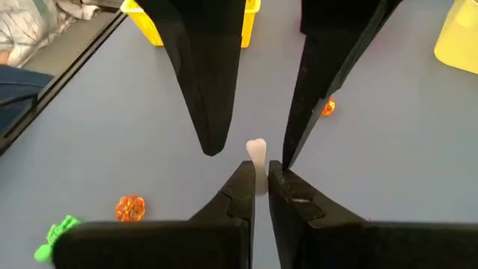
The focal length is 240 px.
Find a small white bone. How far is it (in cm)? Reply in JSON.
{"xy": [256, 153], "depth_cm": 10.8}
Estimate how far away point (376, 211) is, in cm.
19.2
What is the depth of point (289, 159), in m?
0.100
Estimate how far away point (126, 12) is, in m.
0.258
